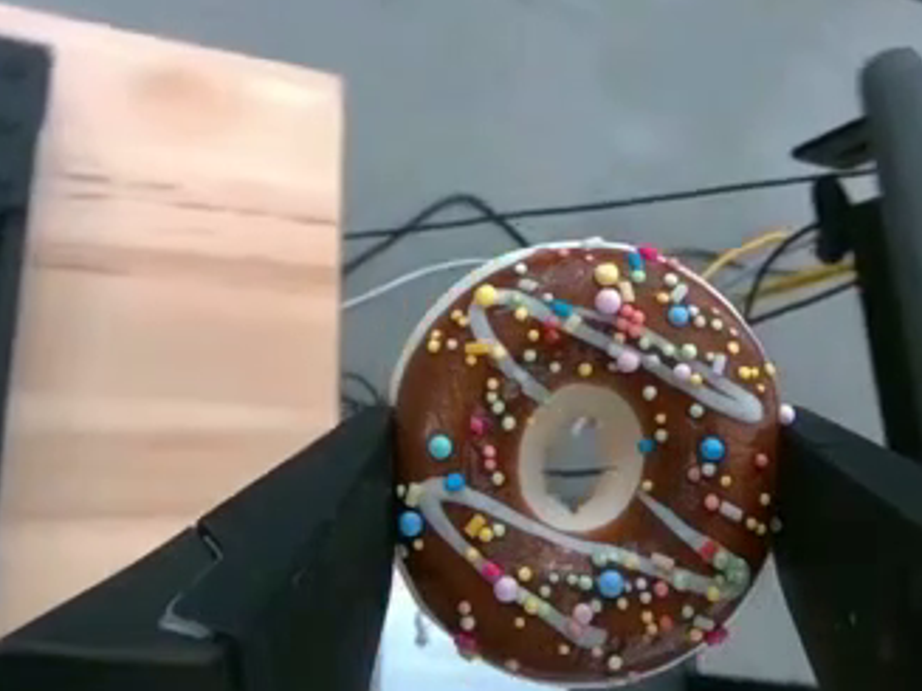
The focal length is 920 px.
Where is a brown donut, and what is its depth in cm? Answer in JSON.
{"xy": [582, 331], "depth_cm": 9.9}
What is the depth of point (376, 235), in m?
1.34
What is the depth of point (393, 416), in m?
0.10
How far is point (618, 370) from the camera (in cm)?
9.9
